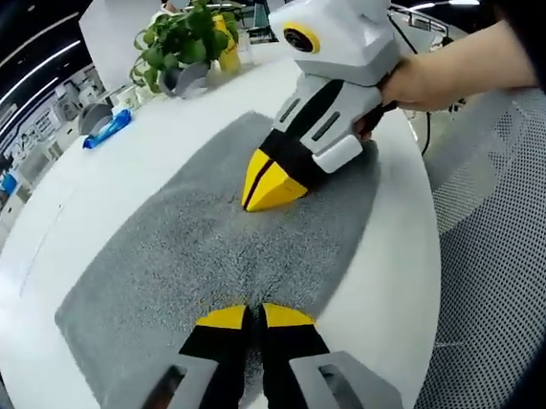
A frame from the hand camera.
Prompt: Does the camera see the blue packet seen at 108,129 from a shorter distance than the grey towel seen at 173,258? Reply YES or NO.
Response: NO

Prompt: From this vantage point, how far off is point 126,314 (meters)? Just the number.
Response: 0.105

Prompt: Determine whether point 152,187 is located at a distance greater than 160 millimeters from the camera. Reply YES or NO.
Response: YES

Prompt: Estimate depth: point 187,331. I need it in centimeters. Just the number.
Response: 10.0

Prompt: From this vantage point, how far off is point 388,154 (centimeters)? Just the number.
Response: 20.8

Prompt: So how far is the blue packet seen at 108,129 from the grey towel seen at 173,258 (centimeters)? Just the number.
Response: 51.4

